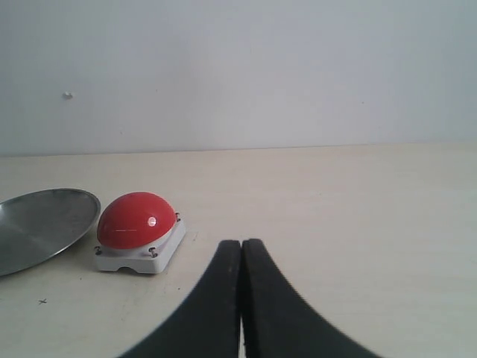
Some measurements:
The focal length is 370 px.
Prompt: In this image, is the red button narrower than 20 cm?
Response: yes

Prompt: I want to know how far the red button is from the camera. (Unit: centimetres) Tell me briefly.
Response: That's 40.5 cm.

